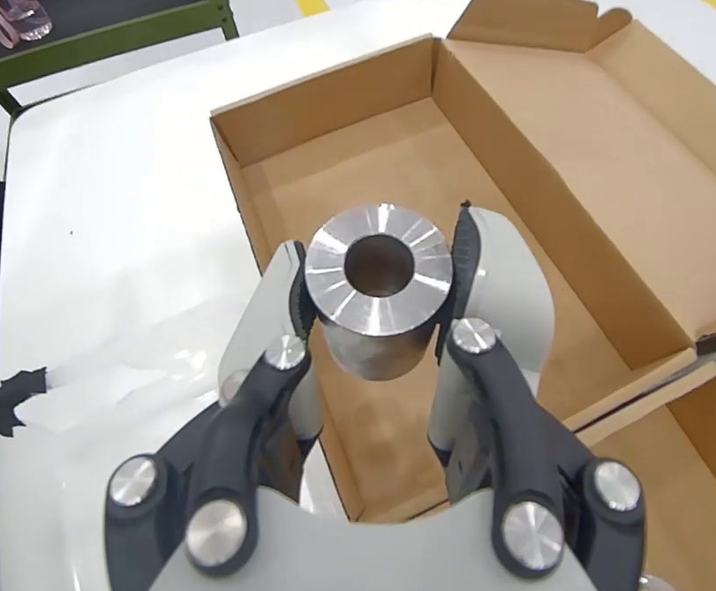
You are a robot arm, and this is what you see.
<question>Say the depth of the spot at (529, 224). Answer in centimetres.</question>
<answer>32.6 centimetres, roughly.</answer>
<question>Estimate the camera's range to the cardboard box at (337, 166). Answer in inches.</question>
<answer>About 15.0 inches.</answer>
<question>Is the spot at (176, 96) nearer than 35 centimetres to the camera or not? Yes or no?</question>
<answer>No.</answer>
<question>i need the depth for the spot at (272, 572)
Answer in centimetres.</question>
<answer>Around 6.0 centimetres.</answer>
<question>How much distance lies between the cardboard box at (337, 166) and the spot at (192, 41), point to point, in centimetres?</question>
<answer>It comes to 139.4 centimetres.</answer>
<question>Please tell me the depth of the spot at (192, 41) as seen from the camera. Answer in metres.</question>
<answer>About 1.406 metres from the camera.</answer>
